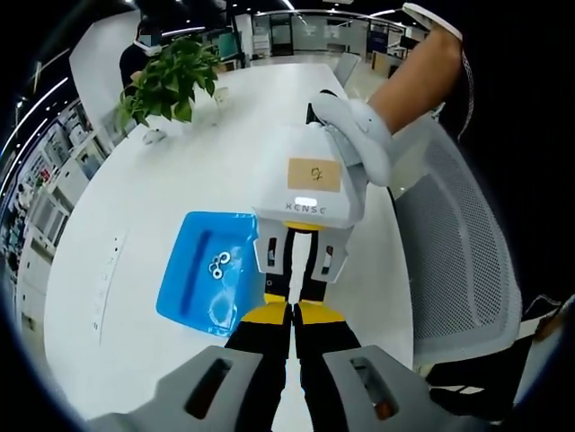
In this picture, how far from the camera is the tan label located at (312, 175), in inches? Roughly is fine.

3 inches.

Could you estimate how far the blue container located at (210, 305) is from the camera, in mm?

239 millimeters.

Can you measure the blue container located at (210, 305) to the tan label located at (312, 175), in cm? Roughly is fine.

25 centimeters.

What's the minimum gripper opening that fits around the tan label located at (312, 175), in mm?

15 millimeters.

